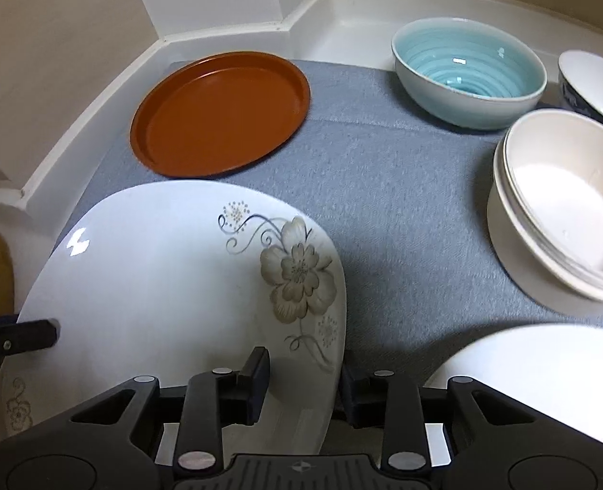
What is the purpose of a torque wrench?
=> A torque wrench is used to tighten fasteners to a specified torque.
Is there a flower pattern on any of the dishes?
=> Yes, there is
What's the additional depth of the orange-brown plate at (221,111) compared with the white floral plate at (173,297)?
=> 0.101 m
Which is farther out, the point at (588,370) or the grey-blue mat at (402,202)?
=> the grey-blue mat at (402,202)
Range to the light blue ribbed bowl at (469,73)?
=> 0.259 m
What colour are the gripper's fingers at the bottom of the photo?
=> The gripper's fingers are black.
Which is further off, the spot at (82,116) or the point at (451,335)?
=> the spot at (82,116)
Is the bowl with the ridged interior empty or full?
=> Empty
